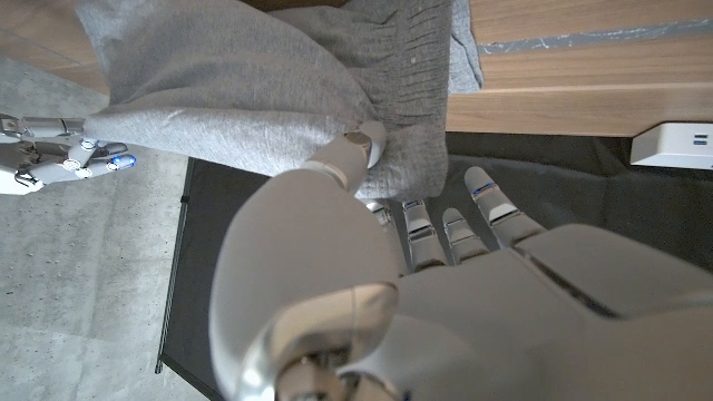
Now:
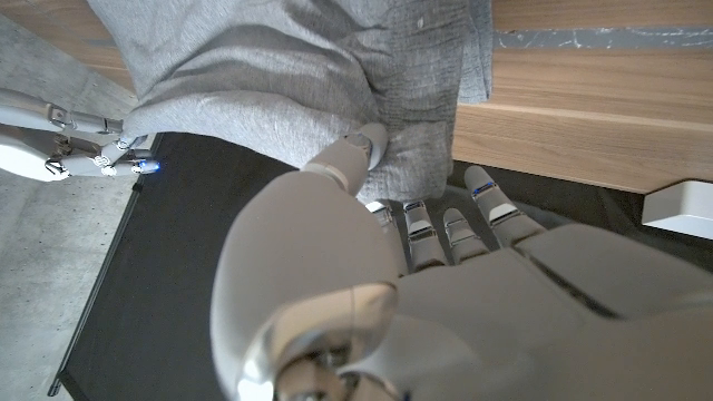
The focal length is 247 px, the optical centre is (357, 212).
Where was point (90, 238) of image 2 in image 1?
[156, 248]
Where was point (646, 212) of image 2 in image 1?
[634, 153]
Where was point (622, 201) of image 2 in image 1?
[613, 146]
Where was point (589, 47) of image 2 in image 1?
[556, 46]
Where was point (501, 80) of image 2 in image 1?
[491, 73]
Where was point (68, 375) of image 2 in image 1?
[167, 356]
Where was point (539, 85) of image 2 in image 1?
[523, 73]
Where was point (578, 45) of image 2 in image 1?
[547, 46]
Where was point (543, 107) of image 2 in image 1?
[529, 87]
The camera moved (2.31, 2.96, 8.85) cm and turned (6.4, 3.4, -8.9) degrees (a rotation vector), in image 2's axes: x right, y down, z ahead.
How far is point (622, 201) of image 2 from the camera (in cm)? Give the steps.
Same point in image 1: (613, 146)
Lens distortion: small
Without the rotation = (613, 146) rotated by (-6.4, -3.4, 8.9) degrees = (586, 214)
Shift in x = 586 − 622 = -36 px
Pixels from centre = 586 − 357 = 229 px
Depth = (focal length × move right − pixels from centre × move ahead) ÷ shift = (247 × 2.31 − 229 × 8.85) ÷ (-36) = (570.57 − 2026.65) ÷ (-36) = -1456.08 ÷ (-36) = 40.4 cm
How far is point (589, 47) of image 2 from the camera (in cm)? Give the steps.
Same point in image 1: (556, 46)
Lens distortion: small, but non-square pixels can throw off triangulation
Depth by eye ≈ 21.4 cm
